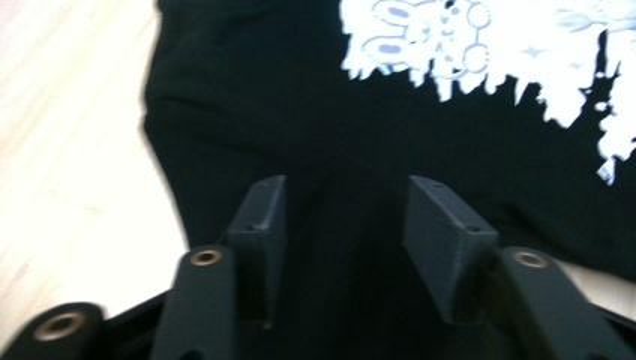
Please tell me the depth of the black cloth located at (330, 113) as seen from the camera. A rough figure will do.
About 19 centimeters.
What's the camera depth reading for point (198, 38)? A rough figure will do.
About 22 centimeters.
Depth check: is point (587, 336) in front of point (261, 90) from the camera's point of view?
Yes.
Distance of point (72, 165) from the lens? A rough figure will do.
About 20 centimeters.
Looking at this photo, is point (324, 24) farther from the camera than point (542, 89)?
Yes.
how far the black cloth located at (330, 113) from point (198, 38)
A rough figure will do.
About 11 centimeters.
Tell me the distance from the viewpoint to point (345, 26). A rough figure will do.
About 21 centimeters.
